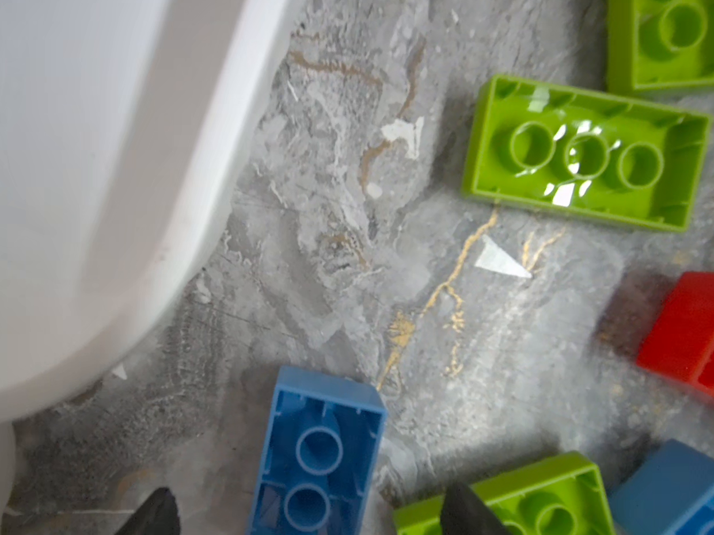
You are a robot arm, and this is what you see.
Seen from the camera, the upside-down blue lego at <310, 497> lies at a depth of 11 cm.
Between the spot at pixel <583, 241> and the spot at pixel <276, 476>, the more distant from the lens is the spot at pixel <583, 241>.
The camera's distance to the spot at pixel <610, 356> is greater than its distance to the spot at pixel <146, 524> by 6 cm.
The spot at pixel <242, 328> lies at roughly 12 cm from the camera.
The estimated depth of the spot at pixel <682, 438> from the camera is 14 cm.
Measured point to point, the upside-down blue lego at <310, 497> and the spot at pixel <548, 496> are 7 cm apart.
